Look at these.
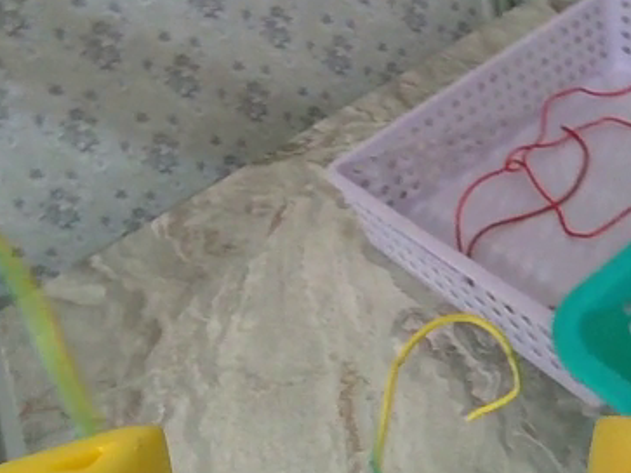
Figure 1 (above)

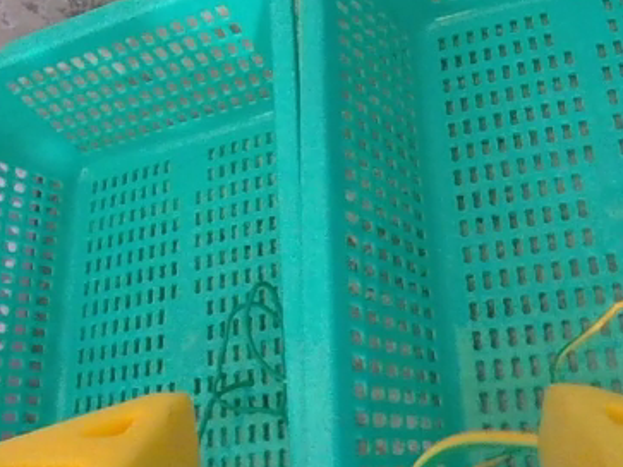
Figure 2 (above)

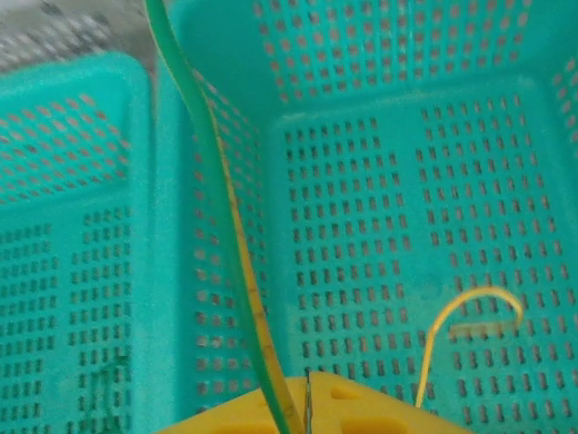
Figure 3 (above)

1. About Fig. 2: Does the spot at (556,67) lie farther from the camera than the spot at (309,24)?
yes
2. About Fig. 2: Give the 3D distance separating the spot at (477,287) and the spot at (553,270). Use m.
0.04 metres
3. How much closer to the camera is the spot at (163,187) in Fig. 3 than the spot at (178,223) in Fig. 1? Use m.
0.47 metres
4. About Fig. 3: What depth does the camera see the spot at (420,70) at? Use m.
0.30 metres
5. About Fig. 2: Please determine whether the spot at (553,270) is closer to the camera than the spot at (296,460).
no
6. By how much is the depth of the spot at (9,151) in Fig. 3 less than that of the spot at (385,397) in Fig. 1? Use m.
0.14 metres
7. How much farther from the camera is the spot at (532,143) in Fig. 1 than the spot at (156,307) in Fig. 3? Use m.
0.39 metres
